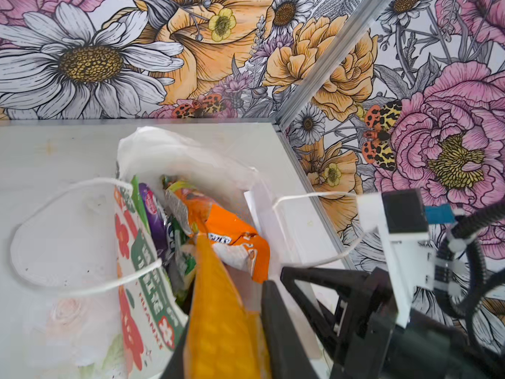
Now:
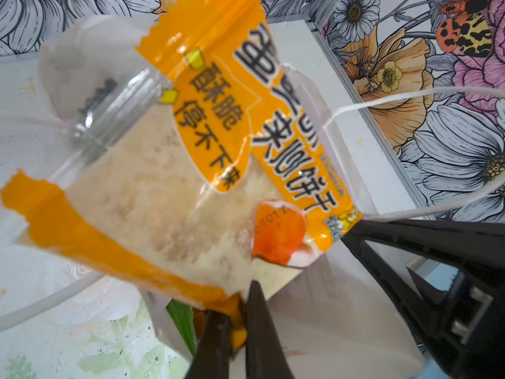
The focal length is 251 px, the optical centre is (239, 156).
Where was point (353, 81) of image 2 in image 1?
[306, 173]
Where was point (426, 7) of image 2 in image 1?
[354, 131]
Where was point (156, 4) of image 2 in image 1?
[161, 99]
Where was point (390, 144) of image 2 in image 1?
[334, 229]
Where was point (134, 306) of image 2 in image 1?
[103, 354]
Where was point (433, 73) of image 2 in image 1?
[361, 177]
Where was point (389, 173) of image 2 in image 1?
[332, 252]
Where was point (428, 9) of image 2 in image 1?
[355, 132]
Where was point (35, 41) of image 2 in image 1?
[59, 112]
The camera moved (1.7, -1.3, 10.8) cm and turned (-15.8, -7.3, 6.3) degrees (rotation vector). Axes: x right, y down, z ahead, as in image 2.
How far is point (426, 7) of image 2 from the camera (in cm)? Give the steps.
Match in image 1: (354, 131)
Lens distortion: small, but non-square pixels can throw off triangulation
Depth ≈ 47.2 cm
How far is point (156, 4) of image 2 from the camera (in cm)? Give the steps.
Match in image 1: (161, 99)
Lens distortion: small, but non-square pixels can throw off triangulation
Depth ≈ 45.3 cm
